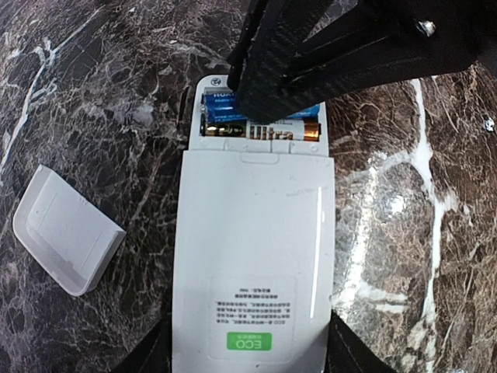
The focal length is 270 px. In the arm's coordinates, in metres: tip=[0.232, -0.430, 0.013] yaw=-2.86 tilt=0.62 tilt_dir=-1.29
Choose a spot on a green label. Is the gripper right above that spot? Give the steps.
Green label: at (238, 341)
Going straight down, the gripper lands at: (248, 328)
Error right in the picture ≈ -0.003 m
Error up in the picture ≈ 0.000 m
Picture right, in the arm's axes = (cos(yaw), sin(yaw)) = (cos(-2.86), sin(-2.86)) = (-0.961, -0.278)
Picture up, in the arm's axes = (-sin(yaw), cos(yaw)) = (0.278, -0.961)
Move = error right * picture right + error up * picture up = -0.003 * (-0.961, -0.278) + 0.000 * (0.278, -0.961) = (0.003, 0.001) m
Target = tip + move = (0.232, -0.430) + (0.003, 0.001) = (0.235, -0.429) m
Length of the move = sqrt(0.003^2 + 0.001^2) = 0.003 m
Lined up (within 0.02 m)? 0.003 < 0.02, so yes
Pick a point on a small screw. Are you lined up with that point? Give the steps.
Small screw: at (425, 26)
Going straight down, the gripper lands at: (248, 328)
Error right in the picture ≈ 0.050 m
Error up in the picture ≈ 0.087 m
Picture right, in the arm's axes = (cos(yaw), sin(yaw)) = (cos(-2.86), sin(-2.86)) = (-0.961, -0.278)
Picture up, in the arm's axes = (-sin(yaw), cos(yaw)) = (0.278, -0.961)
Move = error right * picture right + error up * picture up = 0.050 * (-0.961, -0.278) + 0.087 * (0.278, -0.961) = (-0.024, -0.098) m
Target = tip + move = (0.232, -0.430) + (-0.024, -0.098) = (0.208, -0.528) m
Length of the move = sqrt((-0.024)^2 + (-0.098)^2) = 0.101 m
Lined up (within 0.02 m)? 0.101 >= 0.02, so no
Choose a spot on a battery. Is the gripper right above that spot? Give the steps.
Battery: at (299, 130)
Going straight down, the gripper lands at: (248, 328)
Error right in the picture ≈ 0.020 m
Error up in the picture ≈ 0.073 m
Picture right, in the arm's axes = (cos(yaw), sin(yaw)) = (cos(-2.86), sin(-2.86)) = (-0.961, -0.278)
Picture up, in the arm's axes = (-sin(yaw), cos(yaw)) = (0.278, -0.961)
Move = error right * picture right + error up * picture up = 0.020 * (-0.961, -0.278) + 0.073 * (0.278, -0.961) = (0.001, -0.076) m
Target = tip + move = (0.232, -0.430) + (0.001, -0.076) = (0.233, -0.506) m
Length of the move = sqrt(0.001^2 + (-0.076)^2) = 0.076 m
Lined up (within 0.02 m)? 0.076 >= 0.02, so no
